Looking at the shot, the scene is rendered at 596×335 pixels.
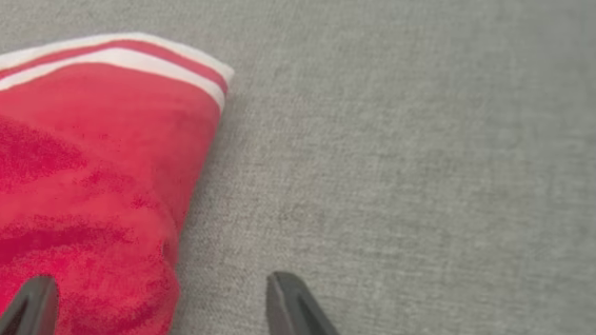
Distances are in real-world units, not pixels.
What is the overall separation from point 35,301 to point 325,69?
0.368 ft

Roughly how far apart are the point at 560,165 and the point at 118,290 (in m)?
0.099

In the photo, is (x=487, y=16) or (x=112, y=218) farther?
(x=487, y=16)

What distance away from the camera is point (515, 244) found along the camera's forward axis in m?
0.120

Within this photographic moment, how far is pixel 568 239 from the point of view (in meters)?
0.119

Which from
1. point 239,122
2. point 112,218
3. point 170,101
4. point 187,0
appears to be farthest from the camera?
point 187,0

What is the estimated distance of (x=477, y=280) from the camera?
0.381 ft

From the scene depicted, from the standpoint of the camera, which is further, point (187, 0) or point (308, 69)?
point (187, 0)

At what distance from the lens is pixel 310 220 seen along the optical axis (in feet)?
0.436

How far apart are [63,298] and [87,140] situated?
40 millimetres

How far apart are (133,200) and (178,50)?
55mm

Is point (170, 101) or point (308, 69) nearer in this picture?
point (170, 101)

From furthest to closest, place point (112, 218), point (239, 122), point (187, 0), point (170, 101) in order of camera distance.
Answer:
point (187, 0) → point (239, 122) → point (170, 101) → point (112, 218)

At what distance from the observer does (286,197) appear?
138 millimetres

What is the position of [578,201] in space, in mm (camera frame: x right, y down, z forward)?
(56, 8, 124)

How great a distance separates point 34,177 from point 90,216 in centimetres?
2.2

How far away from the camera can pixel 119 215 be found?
109mm

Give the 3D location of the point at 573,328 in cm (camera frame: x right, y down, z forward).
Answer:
(5.0, 3.0, 10.8)

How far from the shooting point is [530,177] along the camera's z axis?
0.130 m

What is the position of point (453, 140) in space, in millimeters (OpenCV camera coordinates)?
(36, -6, 140)

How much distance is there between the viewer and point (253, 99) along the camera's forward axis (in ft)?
0.541

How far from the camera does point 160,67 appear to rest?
143 mm
